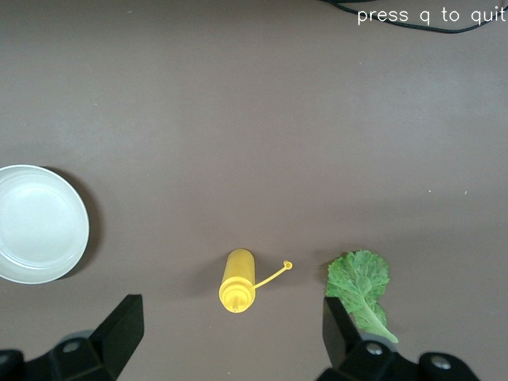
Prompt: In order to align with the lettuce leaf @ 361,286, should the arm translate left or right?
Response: Right!

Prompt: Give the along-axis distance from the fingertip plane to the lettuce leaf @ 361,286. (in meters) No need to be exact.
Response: 0.34 m more.

